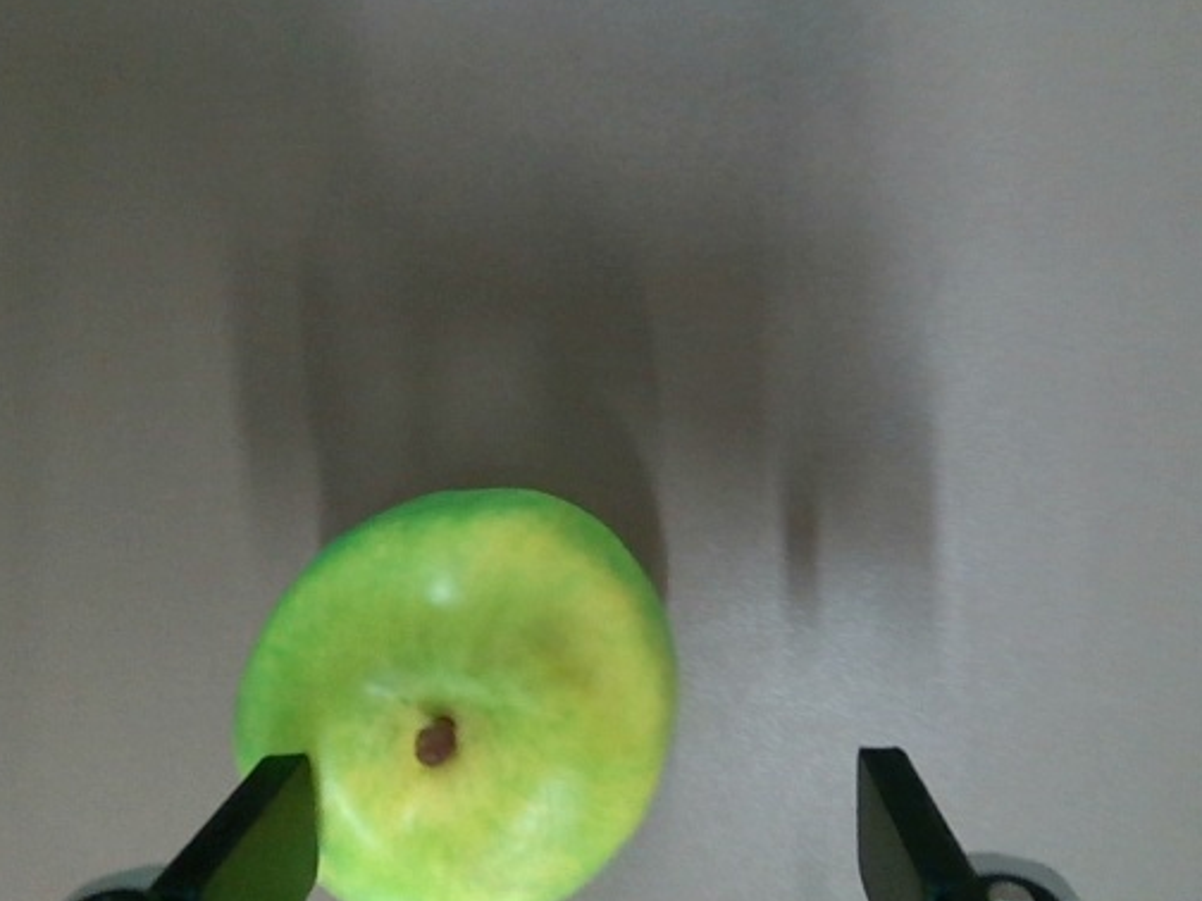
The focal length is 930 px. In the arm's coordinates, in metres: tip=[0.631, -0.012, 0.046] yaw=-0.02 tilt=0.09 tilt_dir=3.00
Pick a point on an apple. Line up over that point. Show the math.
Apple: at (459, 706)
Where the gripper would land: (586, 768)
Gap right in the image: about -0.016 m
Gap up in the image: about 0.019 m
Image right, in the arm's axes = (cos(yaw), sin(yaw)) = (cos(-0.02), sin(-0.02)) = (1.000, -0.020)
Image up, in the arm's axes = (-sin(yaw), cos(yaw)) = (0.020, 1.000)
Move = gap right * image right + gap up * image up = -0.016 * (1.000, -0.020) + 0.019 * (0.020, 1.000) = (-0.016, 0.019) m
Goal = tip + move = (0.631, -0.012) + (-0.016, 0.019) = (0.615, 0.007) m
Distance to move = sqrt((-0.016)^2 + 0.019^2) = 0.025 m
Lined up before moving (within 0.02 m)? 0.025 >= 0.02, so no
